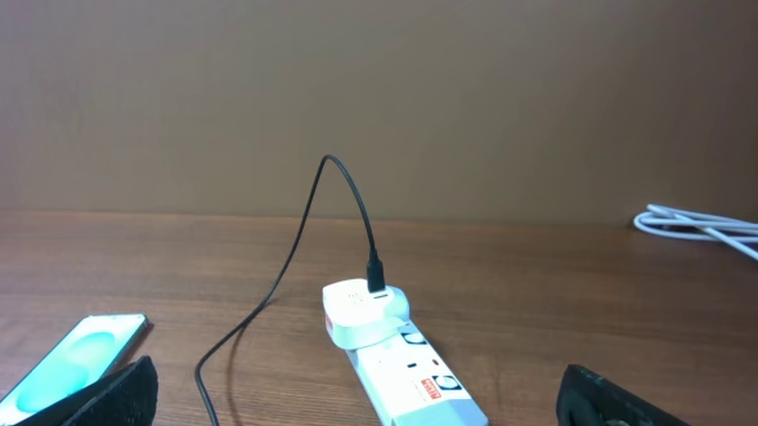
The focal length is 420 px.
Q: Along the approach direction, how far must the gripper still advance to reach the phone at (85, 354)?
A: 218 millimeters.
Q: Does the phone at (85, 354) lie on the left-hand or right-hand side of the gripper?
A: Left.
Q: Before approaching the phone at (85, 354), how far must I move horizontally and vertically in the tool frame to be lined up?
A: 245 millimeters left, 184 millimeters down.
